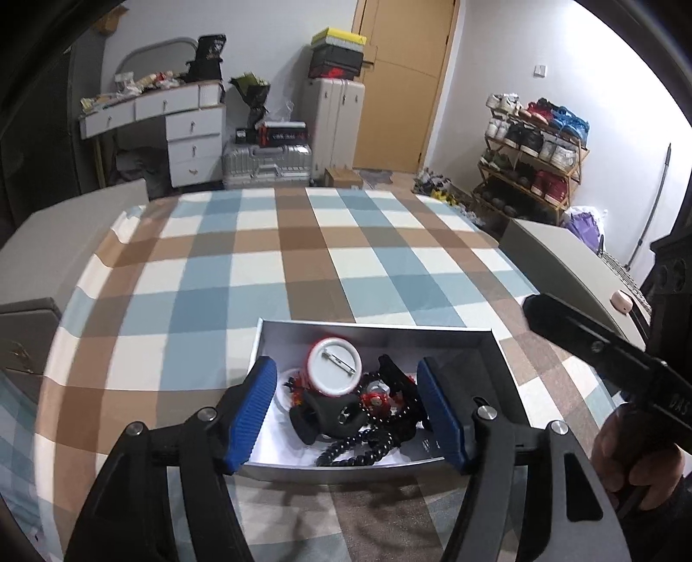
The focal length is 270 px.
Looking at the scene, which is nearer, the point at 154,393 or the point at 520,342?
the point at 154,393

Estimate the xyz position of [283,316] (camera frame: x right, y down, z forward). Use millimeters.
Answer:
(-63, 21, 260)

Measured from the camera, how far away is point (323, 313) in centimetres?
27.1

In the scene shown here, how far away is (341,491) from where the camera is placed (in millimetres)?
148

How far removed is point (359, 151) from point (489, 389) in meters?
2.254

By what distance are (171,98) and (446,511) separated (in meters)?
1.761

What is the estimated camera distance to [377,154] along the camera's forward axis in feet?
6.872

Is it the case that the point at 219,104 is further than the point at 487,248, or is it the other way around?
the point at 219,104

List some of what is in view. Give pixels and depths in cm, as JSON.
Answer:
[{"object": "suitcase", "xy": [268, 165], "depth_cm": 121.4}]

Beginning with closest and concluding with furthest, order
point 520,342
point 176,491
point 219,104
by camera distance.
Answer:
point 176,491, point 520,342, point 219,104

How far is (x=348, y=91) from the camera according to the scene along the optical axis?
121.5 centimetres

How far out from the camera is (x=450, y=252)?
0.410 meters

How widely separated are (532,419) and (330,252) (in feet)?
1.047

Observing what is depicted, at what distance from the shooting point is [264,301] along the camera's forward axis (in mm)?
270

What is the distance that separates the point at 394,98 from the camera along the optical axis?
174.7 centimetres

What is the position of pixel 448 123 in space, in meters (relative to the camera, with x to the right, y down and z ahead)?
(0.916, -1.554, 1.911)

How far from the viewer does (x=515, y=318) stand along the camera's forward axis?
31.3cm

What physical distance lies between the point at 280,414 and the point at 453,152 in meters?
2.428
